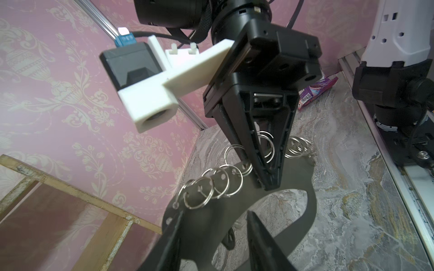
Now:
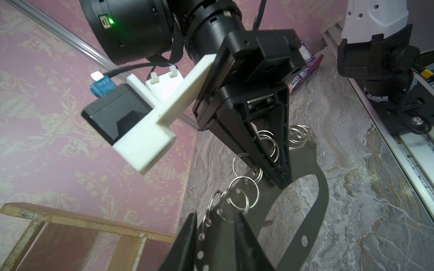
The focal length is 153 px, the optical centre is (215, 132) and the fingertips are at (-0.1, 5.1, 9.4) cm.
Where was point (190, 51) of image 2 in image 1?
[214, 38]
